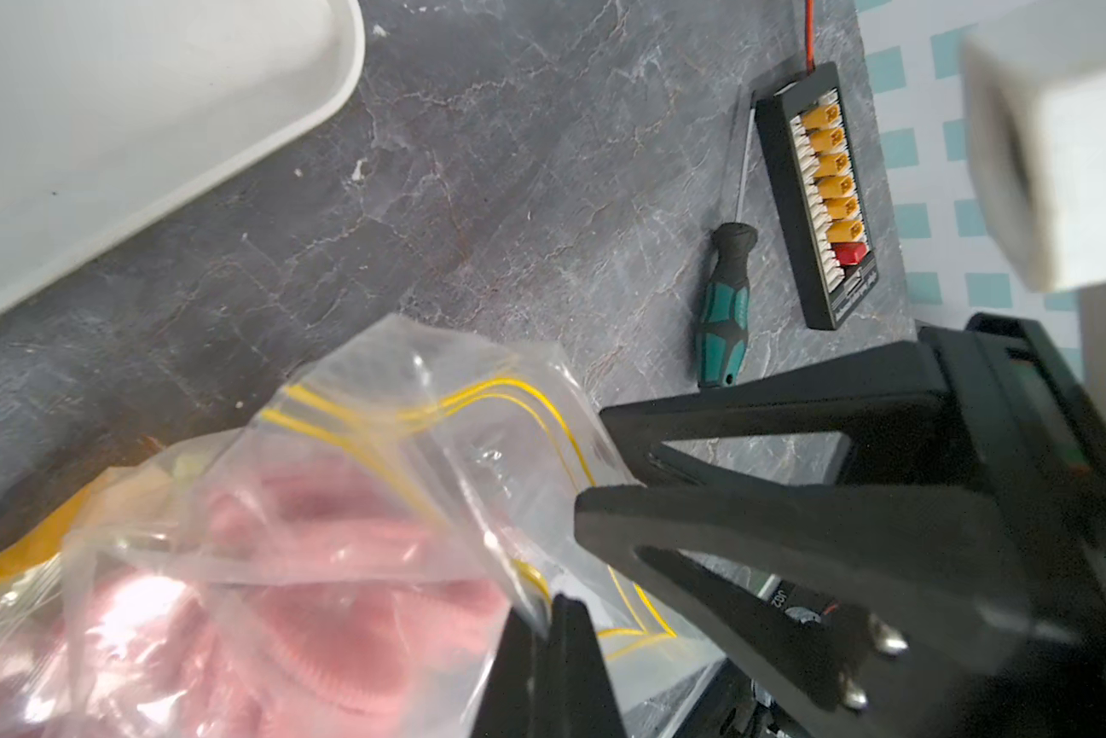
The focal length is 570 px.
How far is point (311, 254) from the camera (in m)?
0.190
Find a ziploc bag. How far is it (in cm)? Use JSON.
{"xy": [219, 673], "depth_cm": 16.5}
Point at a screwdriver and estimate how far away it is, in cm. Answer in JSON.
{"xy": [725, 314], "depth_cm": 29.2}
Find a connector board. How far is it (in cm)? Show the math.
Position in the image: (810, 158)
Opposite edges: (793, 81), (844, 318)
Apparent size = √((844 - 793)² + (318 - 81)²) = 242 px
Actual size ≈ 14.1 cm
Distance = focal length × actual size / apparent size = 570 × 14.1 / 242 = 33.2 cm
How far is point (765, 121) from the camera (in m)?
0.327
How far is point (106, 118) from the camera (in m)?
0.154
